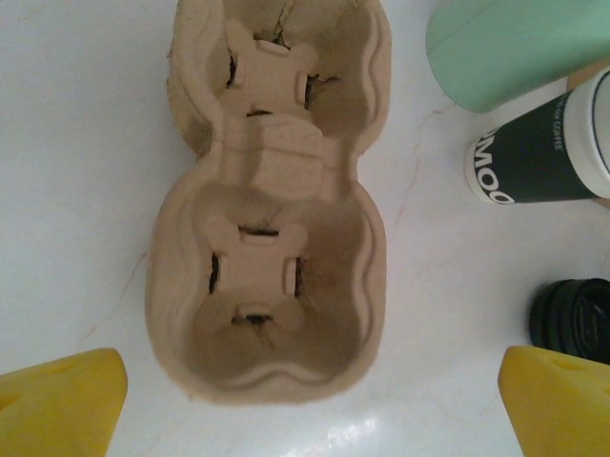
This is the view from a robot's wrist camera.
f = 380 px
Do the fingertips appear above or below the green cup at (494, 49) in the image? Below.
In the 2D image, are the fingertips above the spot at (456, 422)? Yes.
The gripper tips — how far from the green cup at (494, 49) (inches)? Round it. About 11 in.
